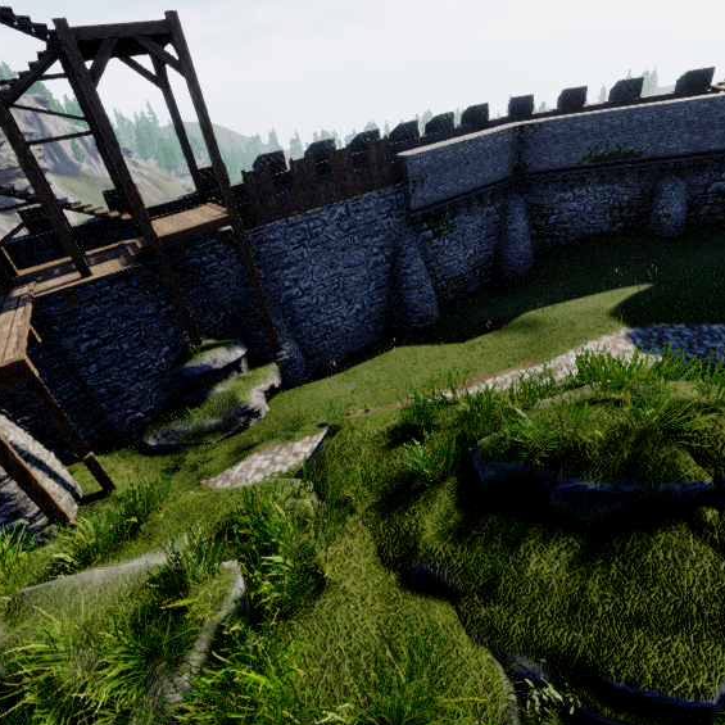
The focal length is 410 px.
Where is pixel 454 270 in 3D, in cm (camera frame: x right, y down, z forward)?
(558, -562, 2459)

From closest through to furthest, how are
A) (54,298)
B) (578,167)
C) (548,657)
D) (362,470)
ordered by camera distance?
(548,657)
(362,470)
(54,298)
(578,167)

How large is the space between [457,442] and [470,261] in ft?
67.7

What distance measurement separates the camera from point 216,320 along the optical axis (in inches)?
679

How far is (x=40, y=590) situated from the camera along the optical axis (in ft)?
15.4

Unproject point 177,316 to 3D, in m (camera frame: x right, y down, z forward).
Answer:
(-7.17, -1.82, 15.91)

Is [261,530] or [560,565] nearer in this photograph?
[560,565]

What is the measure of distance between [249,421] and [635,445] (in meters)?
13.7

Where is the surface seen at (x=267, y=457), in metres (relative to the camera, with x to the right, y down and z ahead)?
(-3.07, 3.04, 13.41)

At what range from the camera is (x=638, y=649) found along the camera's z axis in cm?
407

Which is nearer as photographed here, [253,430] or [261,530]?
[261,530]

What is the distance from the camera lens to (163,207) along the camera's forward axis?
17.8 m

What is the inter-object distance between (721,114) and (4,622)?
31200 millimetres

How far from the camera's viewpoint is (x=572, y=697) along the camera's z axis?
408 centimetres

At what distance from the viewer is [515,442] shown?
5428 mm

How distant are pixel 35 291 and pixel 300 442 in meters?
9.88

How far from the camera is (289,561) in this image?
16.4 ft

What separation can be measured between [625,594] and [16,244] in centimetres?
2079

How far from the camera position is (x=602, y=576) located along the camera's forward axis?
14.6 feet

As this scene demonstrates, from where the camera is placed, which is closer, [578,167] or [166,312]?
[166,312]

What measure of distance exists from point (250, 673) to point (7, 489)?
37.0 ft

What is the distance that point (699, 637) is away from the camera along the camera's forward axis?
4.02 metres

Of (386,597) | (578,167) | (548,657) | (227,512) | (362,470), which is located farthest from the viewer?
(578,167)
